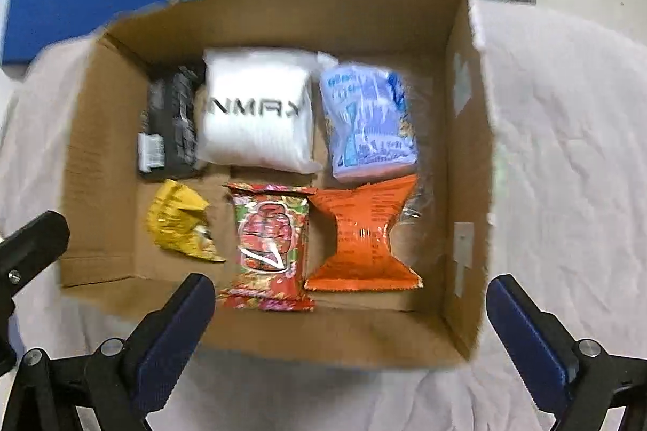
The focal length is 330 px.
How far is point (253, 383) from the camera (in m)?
0.260
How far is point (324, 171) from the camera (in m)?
0.285
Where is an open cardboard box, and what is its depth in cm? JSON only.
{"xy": [464, 162], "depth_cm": 22.4}
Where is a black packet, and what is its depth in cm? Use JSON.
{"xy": [168, 133], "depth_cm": 28.8}
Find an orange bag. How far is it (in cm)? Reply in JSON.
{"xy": [369, 236], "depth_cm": 22.0}
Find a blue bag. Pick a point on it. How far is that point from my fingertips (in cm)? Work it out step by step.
Where the fingertips would meet: at (350, 273), depth ≈ 12.9 cm
Blue bag: at (369, 121), depth ≈ 24.1 cm
Ahead = object depth - fingertip depth = 24.1 - 12.9 = 11.2 cm
Right of the fingertips ≈ 1.5 cm
Down from the fingertips ≈ -8.2 cm
Straight-line distance = √(ahead² + right² + down²) = √(11.2² + 1.5² + (-8.2)²) = 14.0 cm
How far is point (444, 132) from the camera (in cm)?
27.7
